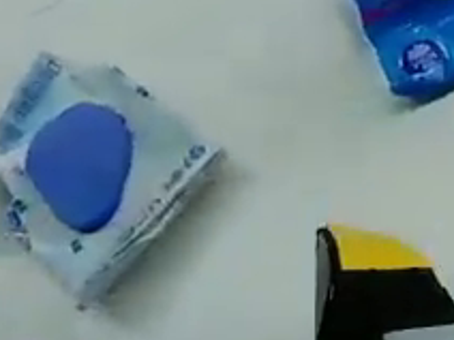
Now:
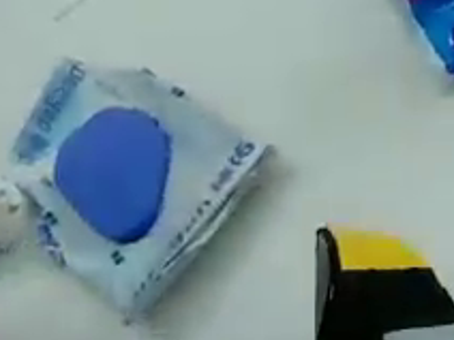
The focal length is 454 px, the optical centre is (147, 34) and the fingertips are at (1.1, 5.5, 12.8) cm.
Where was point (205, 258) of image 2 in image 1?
[154, 251]
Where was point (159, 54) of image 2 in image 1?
[131, 53]
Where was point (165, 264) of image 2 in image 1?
[115, 254]
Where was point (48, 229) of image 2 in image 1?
[17, 216]
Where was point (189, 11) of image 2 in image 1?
[163, 13]
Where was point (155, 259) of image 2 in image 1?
[108, 250]
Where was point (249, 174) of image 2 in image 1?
[198, 176]
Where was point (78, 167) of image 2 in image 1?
[47, 159]
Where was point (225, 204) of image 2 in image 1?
[174, 203]
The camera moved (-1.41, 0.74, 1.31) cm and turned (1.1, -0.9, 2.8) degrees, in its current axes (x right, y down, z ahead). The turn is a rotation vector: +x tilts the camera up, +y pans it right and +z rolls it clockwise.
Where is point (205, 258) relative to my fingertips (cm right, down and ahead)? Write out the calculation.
Same point in image 1: (154, 251)
Lens distortion: too large to triangulate
Depth by eye ≈ 19.1 cm
Right of the camera ≈ 2.7 cm
Down from the camera ≈ 10.4 cm
From the fingertips = (right, down, depth) - fingertips = (2.7, 10.4, 19.1) - (1.1, 5.5, 12.8) = (1.6, 4.9, 6.3) cm
Between the fingers? no
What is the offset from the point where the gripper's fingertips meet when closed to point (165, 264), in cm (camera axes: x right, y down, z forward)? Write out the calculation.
Same point in image 1: (115, 254)
Lens distortion: too large to triangulate
Depth by eye ≈ 18.3 cm
Right of the camera ≈ 0.8 cm
Down from the camera ≈ 10.2 cm
From the fingertips = (right, down, depth) - fingertips = (0.8, 10.2, 18.3) - (1.1, 5.5, 12.8) = (-0.3, 4.7, 5.5) cm
Between the fingers? no
